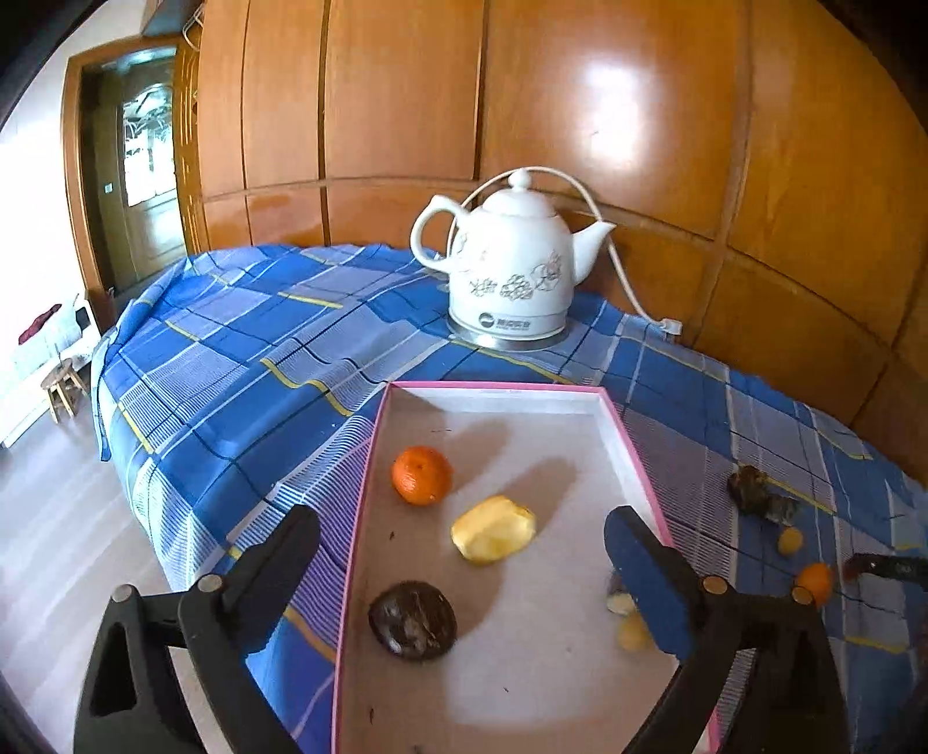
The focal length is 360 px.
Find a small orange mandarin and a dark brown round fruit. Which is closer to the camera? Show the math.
Small orange mandarin: pixel (422, 474), depth ≈ 21.8 cm
Dark brown round fruit: pixel (412, 621), depth ≈ 15.1 cm
Compare the depths: 15.1 < 21.8
Closer to the camera: dark brown round fruit
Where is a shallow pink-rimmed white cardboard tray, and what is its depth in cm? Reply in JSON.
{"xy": [609, 424], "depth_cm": 27.7}
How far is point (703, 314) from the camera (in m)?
0.432
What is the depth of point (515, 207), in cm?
33.4
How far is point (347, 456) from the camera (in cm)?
24.8
